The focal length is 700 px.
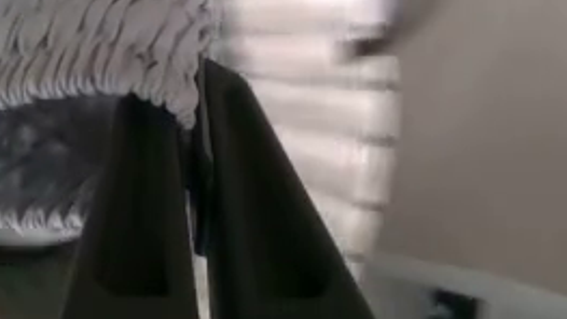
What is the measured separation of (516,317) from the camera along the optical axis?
1240 millimetres

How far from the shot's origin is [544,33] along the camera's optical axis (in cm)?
106.7

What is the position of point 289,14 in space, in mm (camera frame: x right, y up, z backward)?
(5, 109, -534)

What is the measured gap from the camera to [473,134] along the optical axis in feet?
3.672

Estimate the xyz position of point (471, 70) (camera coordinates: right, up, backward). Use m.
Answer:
(0.273, 0.136, -1.128)

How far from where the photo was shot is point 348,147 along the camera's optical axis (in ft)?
1.729

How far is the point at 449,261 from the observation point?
1.127 m

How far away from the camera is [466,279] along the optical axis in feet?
3.615

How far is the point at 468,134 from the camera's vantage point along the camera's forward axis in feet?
3.688

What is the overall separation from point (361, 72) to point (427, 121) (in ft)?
2.227

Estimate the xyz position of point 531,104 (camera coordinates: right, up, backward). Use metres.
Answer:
(0.335, 0.080, -1.071)

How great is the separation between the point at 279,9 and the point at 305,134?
0.097m

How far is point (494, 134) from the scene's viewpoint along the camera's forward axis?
109.8 centimetres

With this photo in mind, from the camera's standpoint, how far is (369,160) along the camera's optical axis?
0.514 metres
